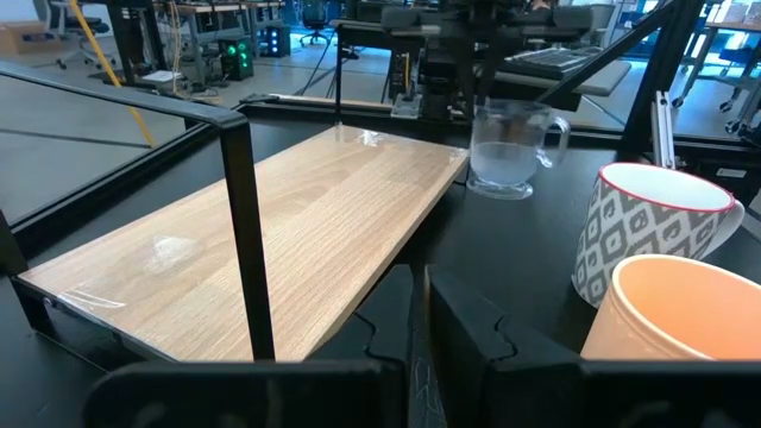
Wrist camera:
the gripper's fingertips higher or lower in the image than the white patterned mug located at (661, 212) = lower
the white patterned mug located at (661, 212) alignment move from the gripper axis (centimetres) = 17.0 right, 2.6 down
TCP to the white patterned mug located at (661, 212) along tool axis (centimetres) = 13.8
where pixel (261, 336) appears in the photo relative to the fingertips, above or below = below
